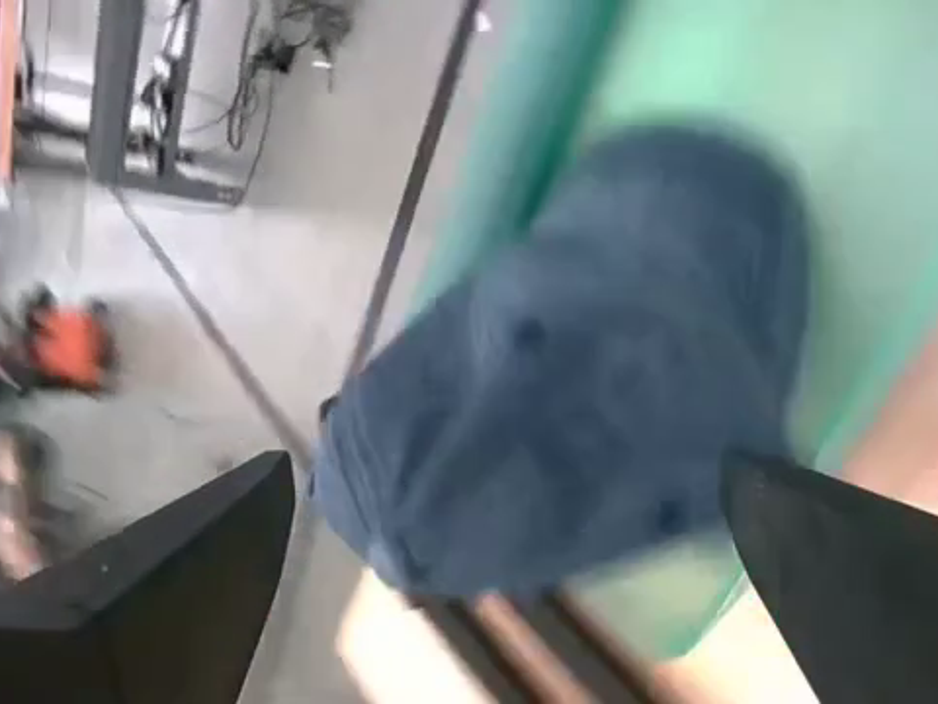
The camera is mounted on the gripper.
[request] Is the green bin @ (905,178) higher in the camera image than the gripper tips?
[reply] Yes.
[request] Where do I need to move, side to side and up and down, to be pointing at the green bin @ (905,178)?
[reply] Approximately 0.146 m right and 0.040 m up.
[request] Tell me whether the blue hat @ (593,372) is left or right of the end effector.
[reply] Right, as far as I can tell.
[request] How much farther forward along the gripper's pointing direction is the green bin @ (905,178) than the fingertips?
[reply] It's 0.124 m.
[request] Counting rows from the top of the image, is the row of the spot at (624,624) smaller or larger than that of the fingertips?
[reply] The row number is larger for the spot at (624,624).
